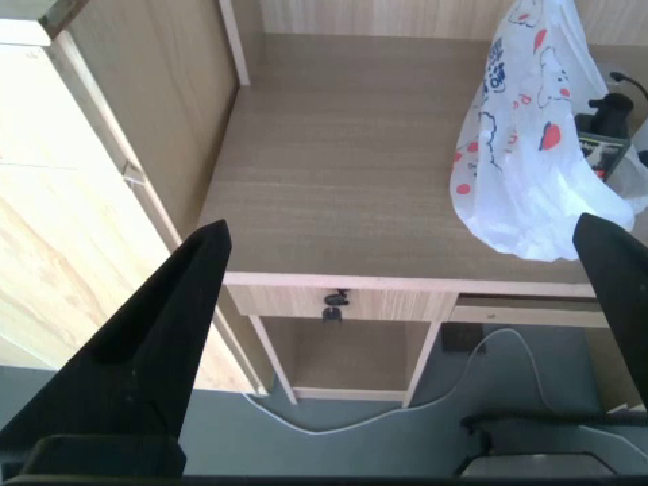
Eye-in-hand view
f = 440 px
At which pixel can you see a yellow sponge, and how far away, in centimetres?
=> There isn't a yellow sponge in this view.
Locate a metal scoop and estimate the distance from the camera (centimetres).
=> No metal scoop in view, so I can't say.
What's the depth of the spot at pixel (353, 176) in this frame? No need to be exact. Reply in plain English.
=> Estimated at 58 centimeters.
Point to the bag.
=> (529, 149)
